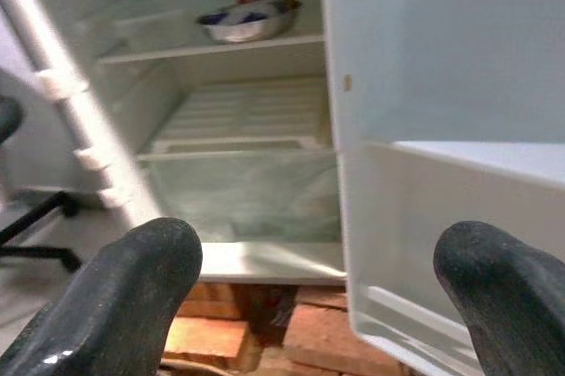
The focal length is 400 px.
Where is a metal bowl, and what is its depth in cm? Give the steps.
Pixel: (248, 18)
Edges: (204, 29), (297, 16)
Apparent span = √((297 − 204)² + (29 − 16)²) = 94 px
Real span ≈ 13.4 cm
Depth = focal length × real span ÷ apparent span = 400 × 13.4 ÷ 94 = 57.0 cm
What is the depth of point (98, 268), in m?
0.07
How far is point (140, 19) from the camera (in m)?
0.60
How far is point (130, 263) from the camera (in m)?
0.07
